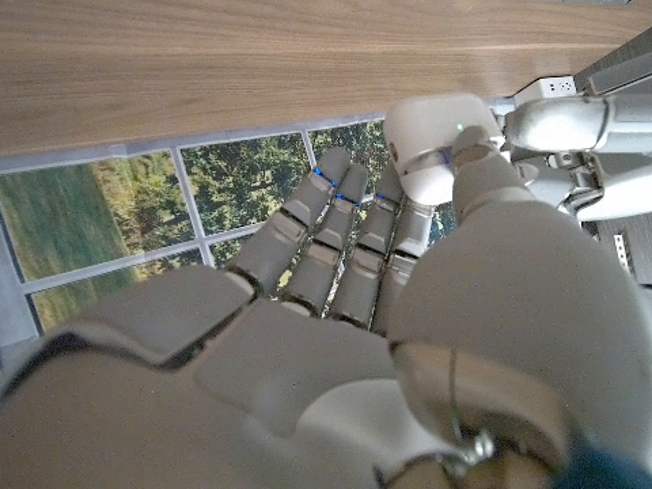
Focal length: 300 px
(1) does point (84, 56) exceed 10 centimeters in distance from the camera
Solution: yes
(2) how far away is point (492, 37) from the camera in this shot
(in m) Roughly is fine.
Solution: 0.44 meters
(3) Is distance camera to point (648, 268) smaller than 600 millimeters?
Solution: no
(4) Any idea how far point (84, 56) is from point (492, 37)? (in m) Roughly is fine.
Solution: 0.50 meters
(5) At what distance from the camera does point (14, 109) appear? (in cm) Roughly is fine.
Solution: 34 centimeters
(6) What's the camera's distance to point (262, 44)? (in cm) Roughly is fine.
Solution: 34 centimeters
